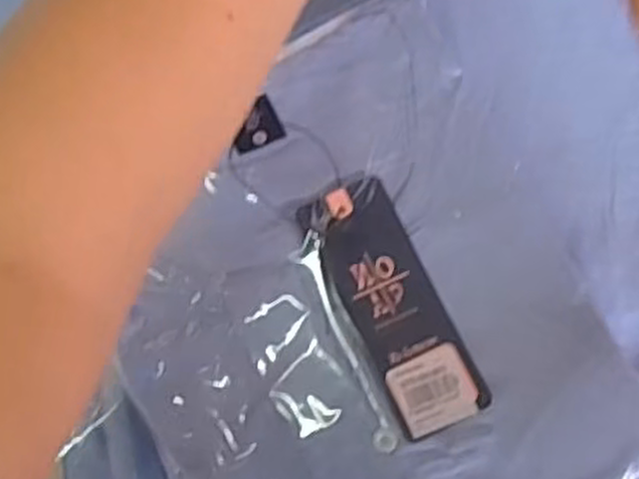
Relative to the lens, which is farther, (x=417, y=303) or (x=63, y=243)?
(x=417, y=303)

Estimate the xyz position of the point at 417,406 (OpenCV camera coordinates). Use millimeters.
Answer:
(44, 76, 360)

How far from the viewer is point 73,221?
9.11 inches

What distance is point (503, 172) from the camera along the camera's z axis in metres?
0.40

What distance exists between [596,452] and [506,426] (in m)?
0.04

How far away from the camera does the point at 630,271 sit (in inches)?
16.91

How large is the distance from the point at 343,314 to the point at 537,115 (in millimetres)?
160

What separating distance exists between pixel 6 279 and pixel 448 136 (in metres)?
0.24

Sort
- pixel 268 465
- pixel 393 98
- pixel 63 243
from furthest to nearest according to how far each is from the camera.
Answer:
pixel 393 98 > pixel 268 465 > pixel 63 243

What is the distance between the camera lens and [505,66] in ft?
1.45

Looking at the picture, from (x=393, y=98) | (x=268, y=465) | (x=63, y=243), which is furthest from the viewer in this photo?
(x=393, y=98)

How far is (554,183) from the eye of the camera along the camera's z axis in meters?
0.43

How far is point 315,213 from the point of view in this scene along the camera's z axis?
37.7cm

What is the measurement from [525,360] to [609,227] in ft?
0.34

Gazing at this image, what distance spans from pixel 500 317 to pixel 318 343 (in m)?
0.09

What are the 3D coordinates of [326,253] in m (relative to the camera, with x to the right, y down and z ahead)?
(0.003, 0.007, 0.371)

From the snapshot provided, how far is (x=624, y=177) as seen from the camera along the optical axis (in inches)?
17.12

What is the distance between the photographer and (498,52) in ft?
1.45

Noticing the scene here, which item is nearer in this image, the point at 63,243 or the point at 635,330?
the point at 63,243

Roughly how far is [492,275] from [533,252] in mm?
23

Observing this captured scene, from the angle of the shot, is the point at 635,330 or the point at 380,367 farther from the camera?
the point at 635,330

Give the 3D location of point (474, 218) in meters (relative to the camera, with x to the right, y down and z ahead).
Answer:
(0.074, -0.010, 0.389)

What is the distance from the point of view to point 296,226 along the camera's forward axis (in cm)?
37.4
